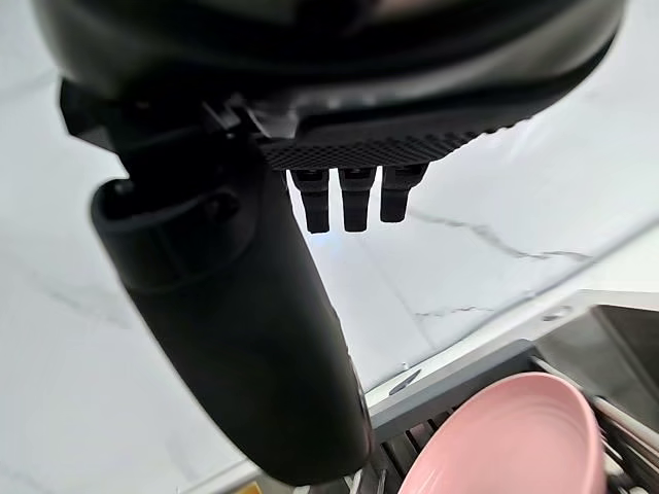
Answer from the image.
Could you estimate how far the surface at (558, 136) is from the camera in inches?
roughly 17.9 inches

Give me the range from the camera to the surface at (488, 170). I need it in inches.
roughly 18.6 inches

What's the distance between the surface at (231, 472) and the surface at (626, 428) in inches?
roughly 21.6 inches

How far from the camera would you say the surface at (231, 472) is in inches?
roughly 20.0 inches

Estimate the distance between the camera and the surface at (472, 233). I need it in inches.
roughly 18.6 inches

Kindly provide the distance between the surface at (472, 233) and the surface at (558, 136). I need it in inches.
roughly 7.4 inches

